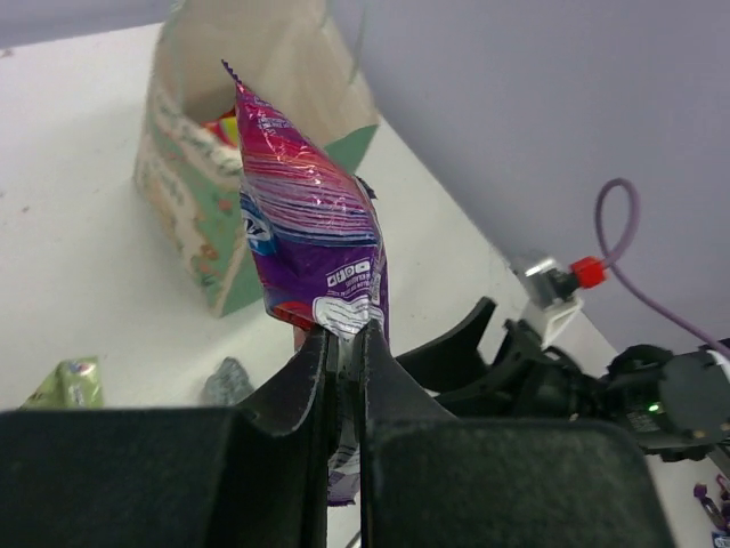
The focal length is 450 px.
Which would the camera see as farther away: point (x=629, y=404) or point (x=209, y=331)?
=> point (x=209, y=331)
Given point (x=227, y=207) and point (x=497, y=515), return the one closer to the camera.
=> point (x=497, y=515)
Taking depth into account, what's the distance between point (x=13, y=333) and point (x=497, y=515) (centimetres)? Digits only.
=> 52.3
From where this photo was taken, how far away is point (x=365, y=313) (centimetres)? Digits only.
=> 13.1
